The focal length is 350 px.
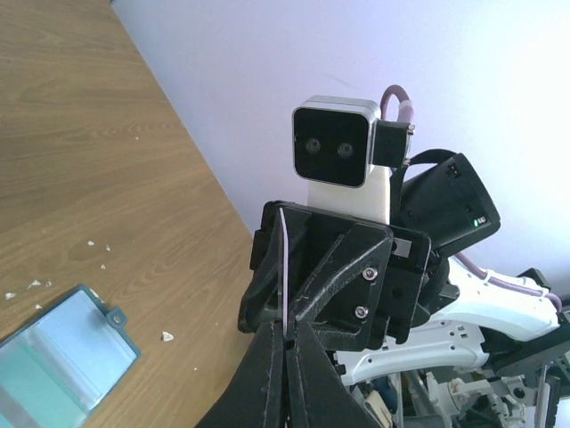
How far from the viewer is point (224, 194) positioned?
731mm

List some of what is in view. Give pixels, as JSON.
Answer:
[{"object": "card", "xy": [285, 267]}]

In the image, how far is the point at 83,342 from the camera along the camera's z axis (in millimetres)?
342

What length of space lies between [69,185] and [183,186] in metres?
0.215

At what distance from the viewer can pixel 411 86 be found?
62.8 centimetres

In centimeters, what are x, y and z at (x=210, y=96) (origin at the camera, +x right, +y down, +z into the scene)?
(-15.2, -25.1, 72.5)

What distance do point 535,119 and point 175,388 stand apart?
70.5 cm

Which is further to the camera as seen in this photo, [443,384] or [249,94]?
[443,384]

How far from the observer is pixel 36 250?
0.354m

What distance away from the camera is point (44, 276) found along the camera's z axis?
0.350m

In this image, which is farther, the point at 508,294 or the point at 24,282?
the point at 508,294

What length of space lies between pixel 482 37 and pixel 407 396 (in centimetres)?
122.0

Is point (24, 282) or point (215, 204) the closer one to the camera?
point (24, 282)

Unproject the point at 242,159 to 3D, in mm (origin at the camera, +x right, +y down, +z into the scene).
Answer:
(-88, -125, 750)

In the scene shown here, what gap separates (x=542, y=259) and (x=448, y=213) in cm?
59.2

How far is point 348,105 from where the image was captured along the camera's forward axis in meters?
0.177

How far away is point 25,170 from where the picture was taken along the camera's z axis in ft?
1.247

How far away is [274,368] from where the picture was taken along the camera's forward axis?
0.069 m
